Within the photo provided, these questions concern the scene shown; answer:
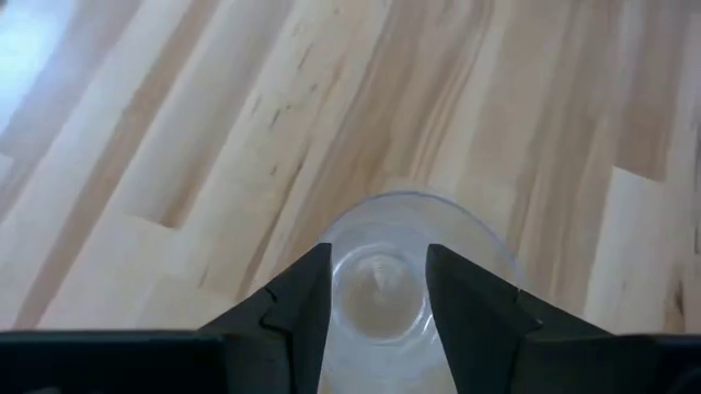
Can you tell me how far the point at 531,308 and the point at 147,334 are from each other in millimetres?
63

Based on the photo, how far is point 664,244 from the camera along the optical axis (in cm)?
20.5

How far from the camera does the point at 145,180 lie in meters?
0.194

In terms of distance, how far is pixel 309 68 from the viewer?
0.217 metres

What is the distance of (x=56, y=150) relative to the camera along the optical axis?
194 mm

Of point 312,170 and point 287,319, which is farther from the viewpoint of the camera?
point 312,170

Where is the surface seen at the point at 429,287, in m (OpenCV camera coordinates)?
(0.022, 0.025, 0.102)

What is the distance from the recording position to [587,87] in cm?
22.7

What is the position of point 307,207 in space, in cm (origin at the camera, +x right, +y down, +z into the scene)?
(-2.5, 0.4, 19.6)

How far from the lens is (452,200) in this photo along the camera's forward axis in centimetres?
20.3

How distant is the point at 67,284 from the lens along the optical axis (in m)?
0.179

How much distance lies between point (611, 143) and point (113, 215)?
294 mm

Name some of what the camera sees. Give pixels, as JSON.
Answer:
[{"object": "glass", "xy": [378, 290]}]

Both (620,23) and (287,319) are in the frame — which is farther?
(620,23)

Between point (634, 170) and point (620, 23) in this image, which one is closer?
point (634, 170)

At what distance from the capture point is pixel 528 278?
195 millimetres

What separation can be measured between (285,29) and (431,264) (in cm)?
18.6
